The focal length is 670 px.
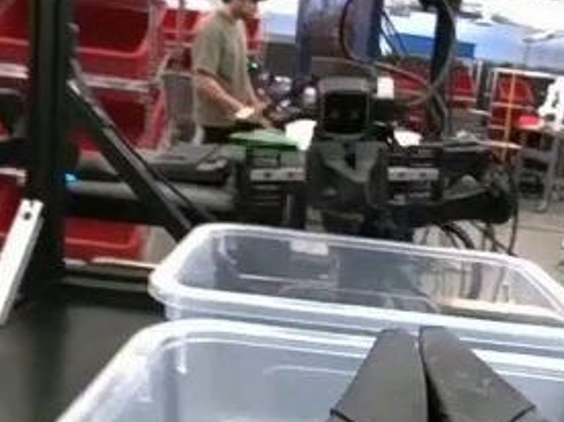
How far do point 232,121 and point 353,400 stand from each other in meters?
3.28

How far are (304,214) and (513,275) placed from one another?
8.05 inches

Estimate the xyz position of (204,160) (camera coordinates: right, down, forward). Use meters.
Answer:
(-0.156, -0.101, 1.391)

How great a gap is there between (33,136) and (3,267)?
145mm

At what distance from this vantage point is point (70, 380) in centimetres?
57.5

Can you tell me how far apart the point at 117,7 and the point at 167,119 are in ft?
1.82

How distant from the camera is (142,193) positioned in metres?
0.77

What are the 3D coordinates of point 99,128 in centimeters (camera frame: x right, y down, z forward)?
(-20.4, -9.3, 77.6)

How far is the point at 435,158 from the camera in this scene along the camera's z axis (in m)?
0.61

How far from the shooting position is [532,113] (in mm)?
5285

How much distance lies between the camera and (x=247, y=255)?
511mm

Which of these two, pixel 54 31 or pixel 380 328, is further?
pixel 54 31

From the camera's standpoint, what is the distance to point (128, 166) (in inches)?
30.43

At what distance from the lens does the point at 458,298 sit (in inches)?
19.68

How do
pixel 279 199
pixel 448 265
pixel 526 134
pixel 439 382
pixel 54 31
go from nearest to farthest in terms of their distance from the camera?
pixel 439 382 → pixel 448 265 → pixel 279 199 → pixel 54 31 → pixel 526 134

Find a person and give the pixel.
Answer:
(222, 50)

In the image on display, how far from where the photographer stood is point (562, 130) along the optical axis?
200.06 inches

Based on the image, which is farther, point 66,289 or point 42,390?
point 66,289
